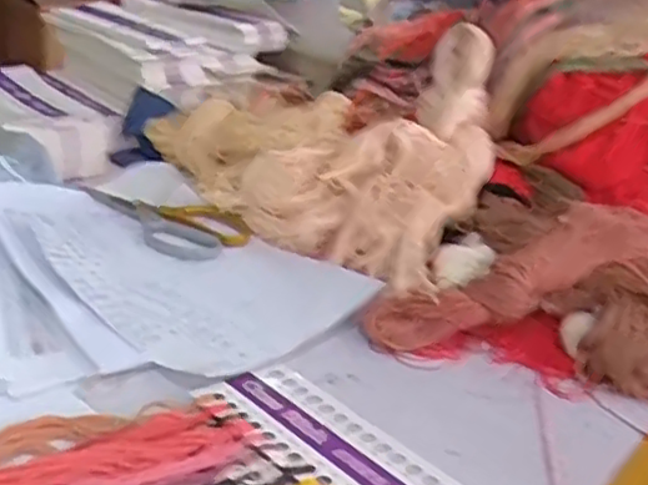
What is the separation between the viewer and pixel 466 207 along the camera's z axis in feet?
2.356

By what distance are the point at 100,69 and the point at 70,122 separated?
0.193m

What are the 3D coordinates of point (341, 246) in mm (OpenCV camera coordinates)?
(16, 4, 716)

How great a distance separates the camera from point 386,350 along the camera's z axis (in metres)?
0.601

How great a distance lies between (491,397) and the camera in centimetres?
56.8

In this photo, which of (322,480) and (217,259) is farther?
(217,259)

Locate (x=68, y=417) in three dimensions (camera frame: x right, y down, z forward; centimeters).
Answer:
(-16.9, 11.5, 49.9)

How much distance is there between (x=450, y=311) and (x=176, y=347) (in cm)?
21.9

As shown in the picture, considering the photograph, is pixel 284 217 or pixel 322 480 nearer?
pixel 322 480

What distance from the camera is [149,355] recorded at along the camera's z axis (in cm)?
56.8

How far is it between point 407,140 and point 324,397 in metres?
0.304

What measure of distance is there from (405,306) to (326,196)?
17.7 cm

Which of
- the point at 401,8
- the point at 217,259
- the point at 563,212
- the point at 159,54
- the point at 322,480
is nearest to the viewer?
the point at 322,480

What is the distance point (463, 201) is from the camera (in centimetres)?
72.3

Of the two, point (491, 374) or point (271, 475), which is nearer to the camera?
point (271, 475)

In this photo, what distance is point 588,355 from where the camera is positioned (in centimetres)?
58.3

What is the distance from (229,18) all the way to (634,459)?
76.6 centimetres

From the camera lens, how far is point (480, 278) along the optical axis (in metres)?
0.629

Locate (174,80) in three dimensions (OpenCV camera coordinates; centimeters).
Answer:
(-19.3, -20.8, 97.6)

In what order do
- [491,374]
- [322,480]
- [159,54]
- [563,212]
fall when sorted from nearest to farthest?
[322,480]
[491,374]
[563,212]
[159,54]

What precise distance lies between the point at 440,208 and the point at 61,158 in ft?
1.438

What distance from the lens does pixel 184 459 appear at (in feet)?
1.506

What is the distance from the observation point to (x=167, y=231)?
2.479 ft
